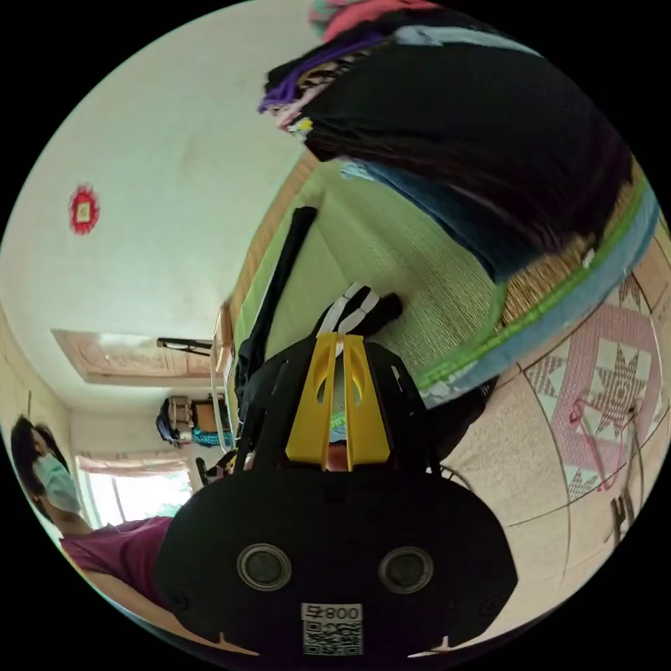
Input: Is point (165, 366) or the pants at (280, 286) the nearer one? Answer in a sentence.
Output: It's the pants at (280, 286).
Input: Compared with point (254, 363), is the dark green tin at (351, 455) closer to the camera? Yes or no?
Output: I can't spot any dark green tin.
